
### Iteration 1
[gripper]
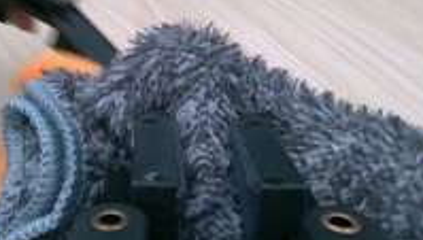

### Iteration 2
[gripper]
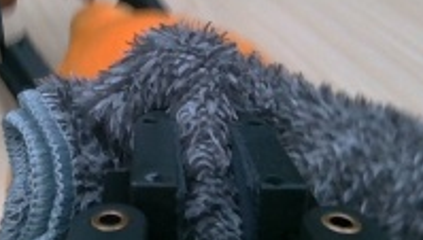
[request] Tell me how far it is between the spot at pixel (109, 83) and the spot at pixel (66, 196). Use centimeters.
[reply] 3.3
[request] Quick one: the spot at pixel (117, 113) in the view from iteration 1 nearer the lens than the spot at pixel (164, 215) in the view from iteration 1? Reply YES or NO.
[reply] NO
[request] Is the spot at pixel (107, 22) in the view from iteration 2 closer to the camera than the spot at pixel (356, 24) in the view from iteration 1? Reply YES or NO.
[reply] YES
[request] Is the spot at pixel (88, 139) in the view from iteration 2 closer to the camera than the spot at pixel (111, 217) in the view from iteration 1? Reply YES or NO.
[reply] NO
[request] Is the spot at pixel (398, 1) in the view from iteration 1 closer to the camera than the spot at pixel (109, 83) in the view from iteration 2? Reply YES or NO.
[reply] NO
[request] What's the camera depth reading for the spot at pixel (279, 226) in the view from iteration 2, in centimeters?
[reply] 7.6
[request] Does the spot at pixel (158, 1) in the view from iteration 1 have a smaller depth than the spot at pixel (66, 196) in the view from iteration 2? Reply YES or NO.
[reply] NO
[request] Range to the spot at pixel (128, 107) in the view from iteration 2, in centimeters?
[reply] 11.0
